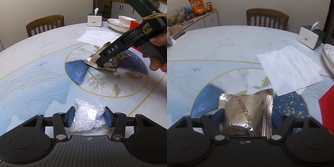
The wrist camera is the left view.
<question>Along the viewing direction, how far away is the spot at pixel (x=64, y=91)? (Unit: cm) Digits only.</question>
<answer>20.1</answer>
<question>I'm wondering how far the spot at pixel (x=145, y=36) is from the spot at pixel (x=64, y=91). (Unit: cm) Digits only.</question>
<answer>18.3</answer>
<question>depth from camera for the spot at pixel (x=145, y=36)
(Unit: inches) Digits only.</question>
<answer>4.5</answer>
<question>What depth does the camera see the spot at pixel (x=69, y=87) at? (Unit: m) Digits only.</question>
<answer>0.208</answer>
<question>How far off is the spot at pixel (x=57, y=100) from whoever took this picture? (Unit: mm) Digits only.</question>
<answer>187</answer>
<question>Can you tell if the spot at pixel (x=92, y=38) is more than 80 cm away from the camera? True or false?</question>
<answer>False</answer>
